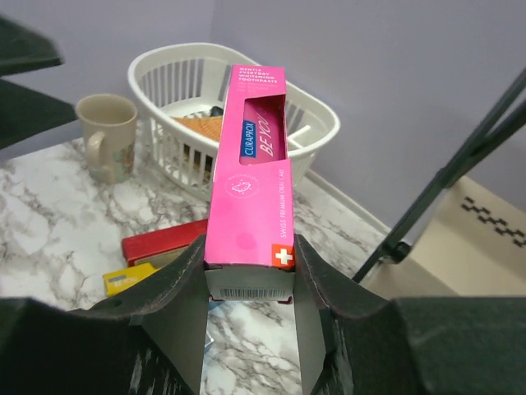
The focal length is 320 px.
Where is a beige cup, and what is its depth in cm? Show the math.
Position in the image: (107, 115)
Opposite edges: (106, 94), (106, 183)
Apparent size = 183 - 94 = 89 px
Real size ≈ 15.7 cm
Depth = focal length * real size / apparent size = 320 * 15.7 / 89 = 56.4 cm
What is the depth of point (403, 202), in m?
0.682
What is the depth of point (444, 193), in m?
0.463
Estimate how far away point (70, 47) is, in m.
0.581
